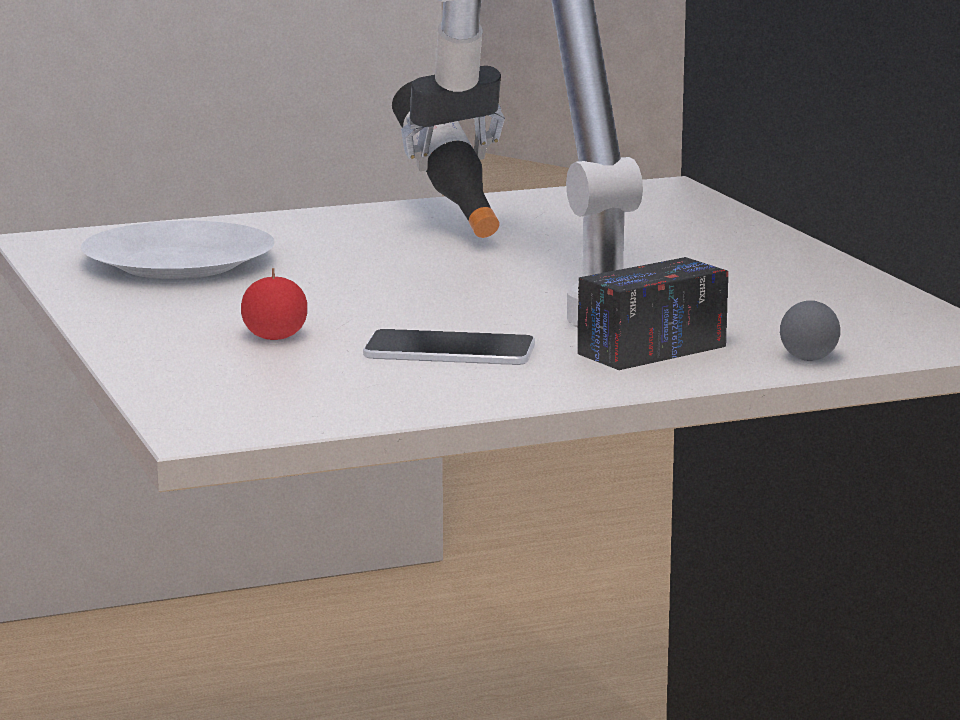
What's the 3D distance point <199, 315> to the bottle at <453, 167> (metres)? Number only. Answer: 0.40
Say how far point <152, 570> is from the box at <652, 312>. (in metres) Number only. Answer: 1.65
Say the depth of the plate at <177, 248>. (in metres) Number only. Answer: 2.65
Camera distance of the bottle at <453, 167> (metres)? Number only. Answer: 2.67
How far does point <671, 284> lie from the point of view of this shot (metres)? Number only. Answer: 2.25
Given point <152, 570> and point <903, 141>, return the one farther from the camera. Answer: point <152, 570>
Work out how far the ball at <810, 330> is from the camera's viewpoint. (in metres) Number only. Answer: 2.23
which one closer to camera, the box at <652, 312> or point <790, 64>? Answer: box at <652, 312>
